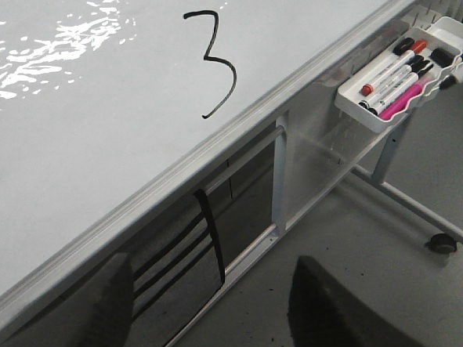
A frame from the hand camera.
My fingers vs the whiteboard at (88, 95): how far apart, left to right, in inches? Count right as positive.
-3.4
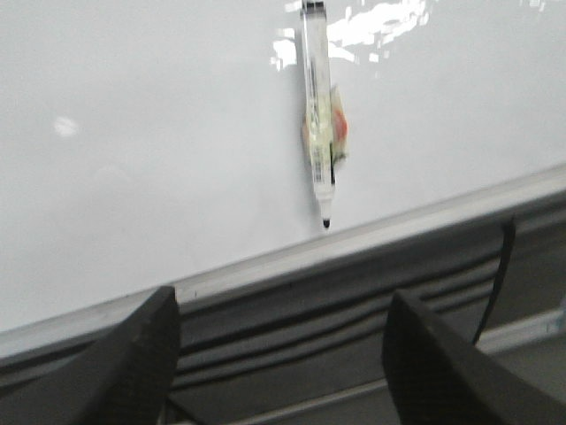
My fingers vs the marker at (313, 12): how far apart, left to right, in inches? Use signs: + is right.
+0.8
